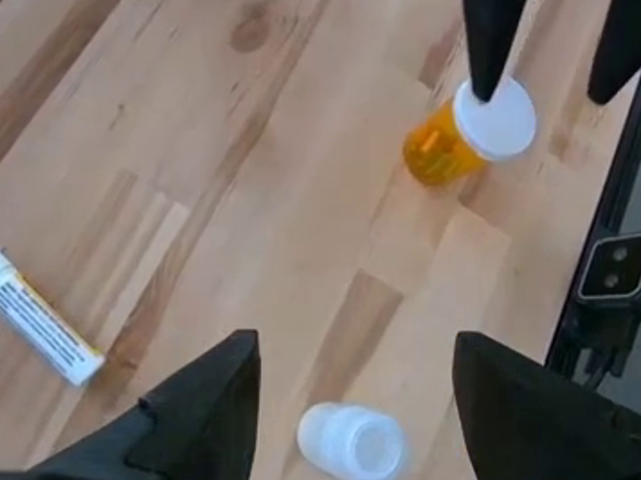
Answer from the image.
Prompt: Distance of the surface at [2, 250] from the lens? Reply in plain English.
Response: Roughly 26.8 cm from the viewpoint.

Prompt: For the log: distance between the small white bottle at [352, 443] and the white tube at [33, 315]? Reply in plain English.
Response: It's about 14.8 cm.

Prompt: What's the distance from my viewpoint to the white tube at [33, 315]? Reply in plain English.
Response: About 25.1 cm from the camera.

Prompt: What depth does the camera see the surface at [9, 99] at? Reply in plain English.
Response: 28.2 cm or so.

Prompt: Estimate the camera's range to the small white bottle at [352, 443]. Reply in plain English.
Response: The depth is 24.2 cm.

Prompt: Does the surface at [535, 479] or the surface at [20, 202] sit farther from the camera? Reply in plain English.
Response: The surface at [20, 202] is the more distant one.

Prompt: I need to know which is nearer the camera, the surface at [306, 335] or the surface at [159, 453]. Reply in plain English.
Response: The surface at [159, 453] is closer to the camera.

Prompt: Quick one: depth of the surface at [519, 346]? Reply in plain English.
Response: Somewhere near 35.3 cm.

